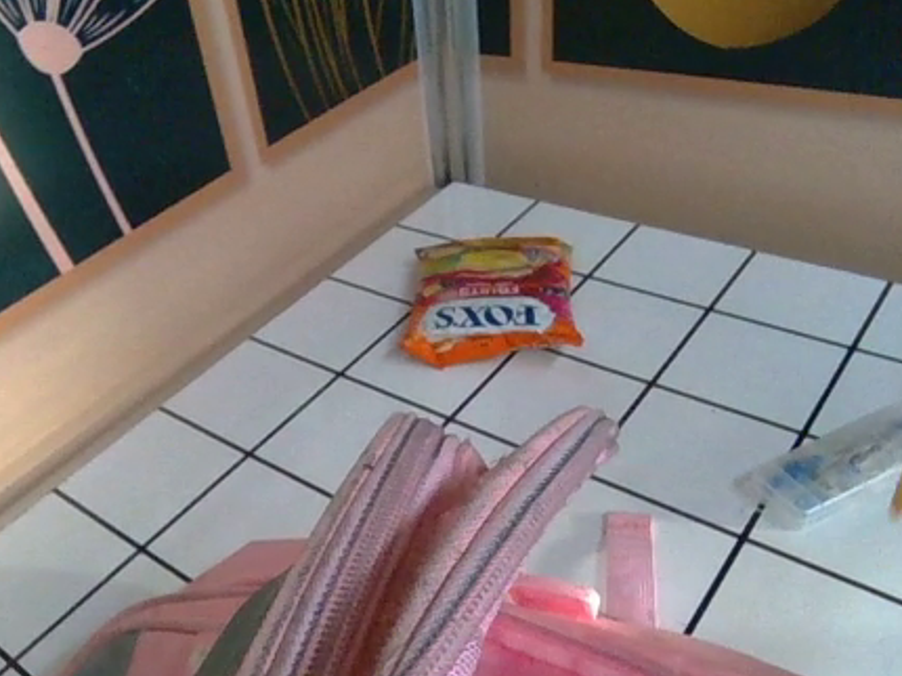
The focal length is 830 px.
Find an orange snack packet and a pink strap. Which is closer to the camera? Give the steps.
Orange snack packet: pixel (491, 299), depth ≈ 61.4 cm
Pink strap: pixel (632, 561), depth ≈ 46.6 cm
Comparison: 46.6 < 61.4
Answer: pink strap
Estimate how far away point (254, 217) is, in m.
0.694
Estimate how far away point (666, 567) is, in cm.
46.1
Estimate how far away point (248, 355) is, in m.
0.664
